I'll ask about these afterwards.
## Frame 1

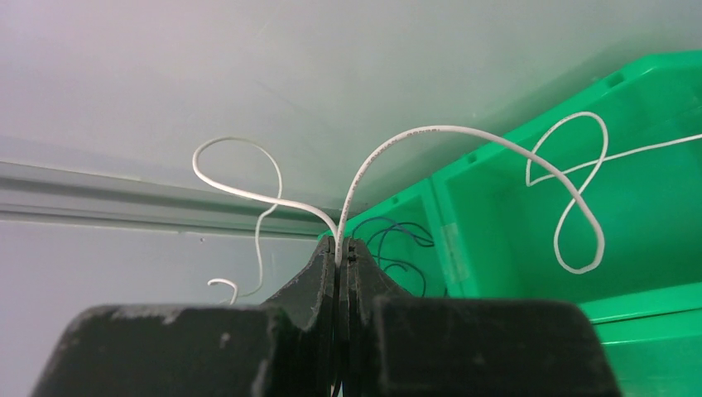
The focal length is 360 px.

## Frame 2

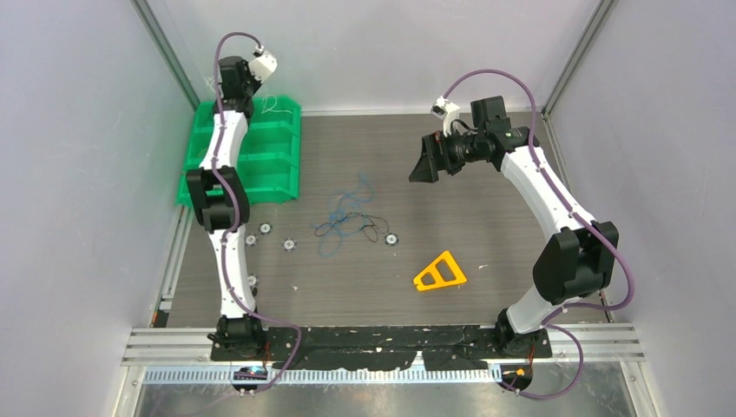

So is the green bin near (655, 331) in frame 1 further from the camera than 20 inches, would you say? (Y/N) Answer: N.
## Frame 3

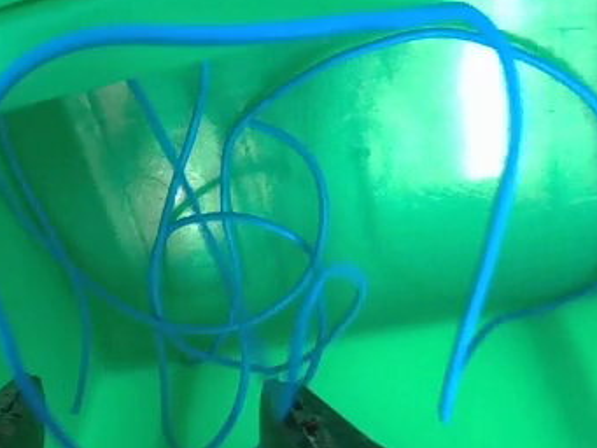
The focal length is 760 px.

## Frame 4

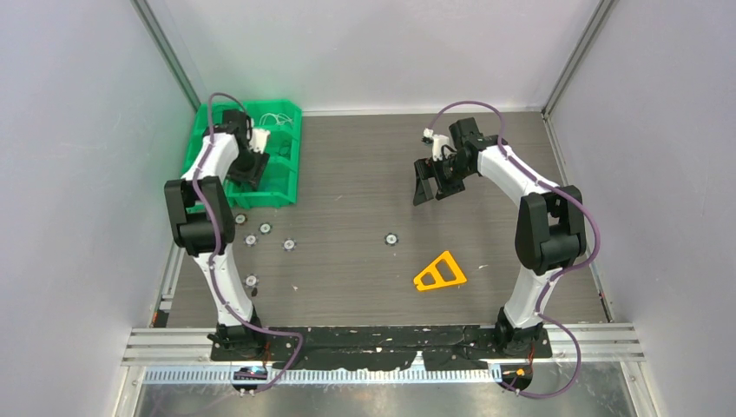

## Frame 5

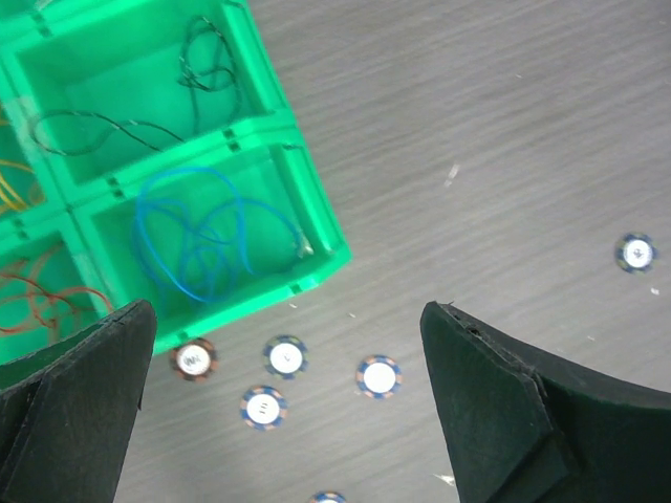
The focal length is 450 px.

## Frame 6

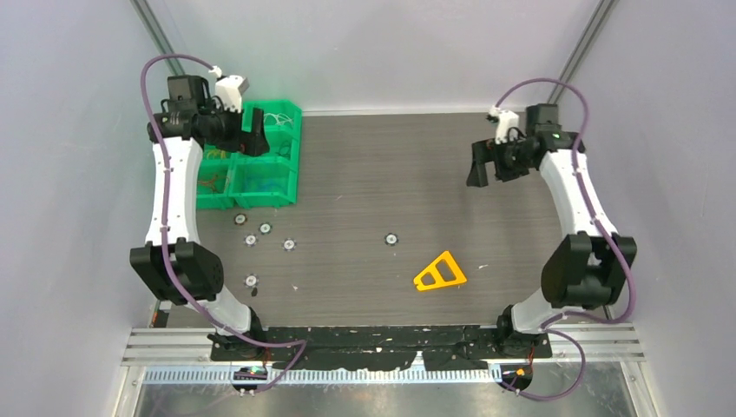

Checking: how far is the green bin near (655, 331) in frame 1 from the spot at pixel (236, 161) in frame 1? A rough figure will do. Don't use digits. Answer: Eleven inches.
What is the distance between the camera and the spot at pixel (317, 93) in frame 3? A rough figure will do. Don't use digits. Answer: Seven inches.
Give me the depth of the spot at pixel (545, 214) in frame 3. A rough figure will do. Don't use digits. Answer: Seven inches.
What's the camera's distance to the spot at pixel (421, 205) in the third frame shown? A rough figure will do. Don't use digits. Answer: Seven inches.
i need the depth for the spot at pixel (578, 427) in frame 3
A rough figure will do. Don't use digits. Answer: Six inches.
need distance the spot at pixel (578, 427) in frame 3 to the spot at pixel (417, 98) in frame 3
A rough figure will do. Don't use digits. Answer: Three inches.
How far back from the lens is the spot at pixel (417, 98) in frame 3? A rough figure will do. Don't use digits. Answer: Seven inches.
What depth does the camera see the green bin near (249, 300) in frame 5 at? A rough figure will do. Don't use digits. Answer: Thirteen inches.
